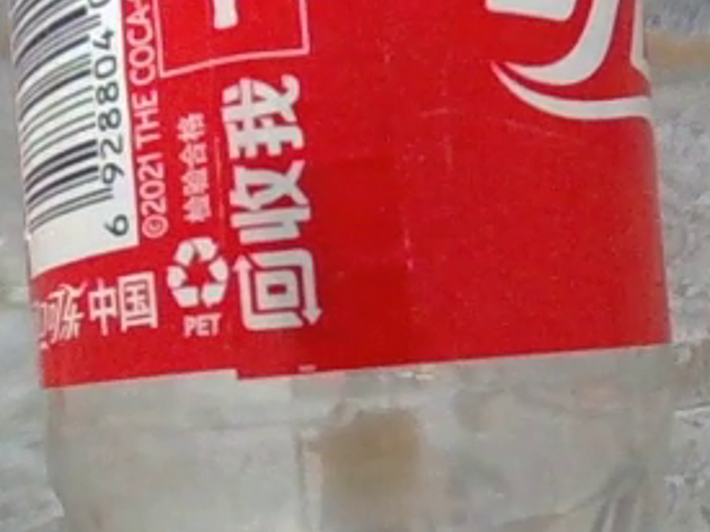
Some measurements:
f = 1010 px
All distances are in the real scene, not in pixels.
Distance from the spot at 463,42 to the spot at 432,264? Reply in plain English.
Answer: Straight-line distance, the spot at 432,264 to the spot at 463,42: 1.6 centimeters.
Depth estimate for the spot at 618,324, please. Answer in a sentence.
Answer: The spot at 618,324 appears at a camera distance of 8.0 centimeters.
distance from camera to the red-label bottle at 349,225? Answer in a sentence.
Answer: The z-distance from the camera to the red-label bottle at 349,225 is 7.2 centimeters.
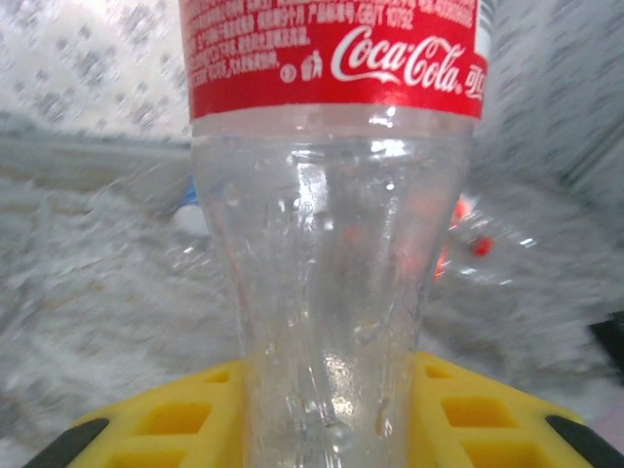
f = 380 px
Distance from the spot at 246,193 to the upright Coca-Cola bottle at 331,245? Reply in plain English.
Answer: Straight-line distance, the upright Coca-Cola bottle at 331,245 to the spot at 246,193: 2.0 centimeters.
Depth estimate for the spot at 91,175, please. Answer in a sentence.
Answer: The spot at 91,175 appears at a camera distance of 50.3 centimeters.
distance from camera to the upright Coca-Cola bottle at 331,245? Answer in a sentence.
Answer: The z-distance from the camera to the upright Coca-Cola bottle at 331,245 is 7.3 centimeters.
